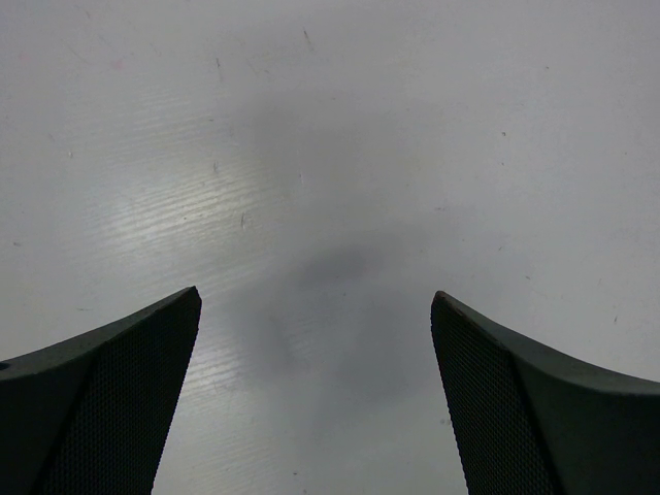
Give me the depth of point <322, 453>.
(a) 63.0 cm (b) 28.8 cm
(b) 28.8 cm
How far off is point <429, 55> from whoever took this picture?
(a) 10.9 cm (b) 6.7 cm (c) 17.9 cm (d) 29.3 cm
(d) 29.3 cm
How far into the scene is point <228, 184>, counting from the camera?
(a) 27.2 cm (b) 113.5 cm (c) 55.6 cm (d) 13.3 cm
(a) 27.2 cm
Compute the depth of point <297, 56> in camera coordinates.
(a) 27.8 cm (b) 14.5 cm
(a) 27.8 cm
